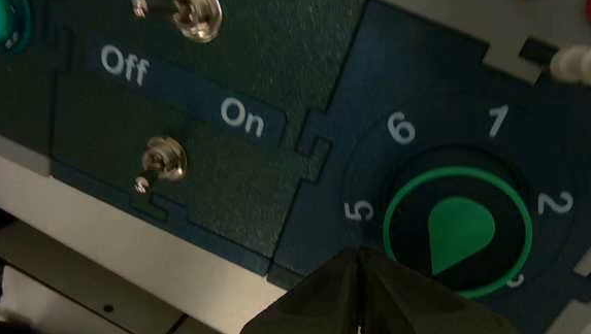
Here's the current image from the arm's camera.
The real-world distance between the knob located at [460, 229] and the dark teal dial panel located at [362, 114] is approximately 0.05 metres.
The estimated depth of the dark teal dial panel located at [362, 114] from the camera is 0.14 metres.
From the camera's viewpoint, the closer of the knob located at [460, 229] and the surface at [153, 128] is the knob located at [460, 229].
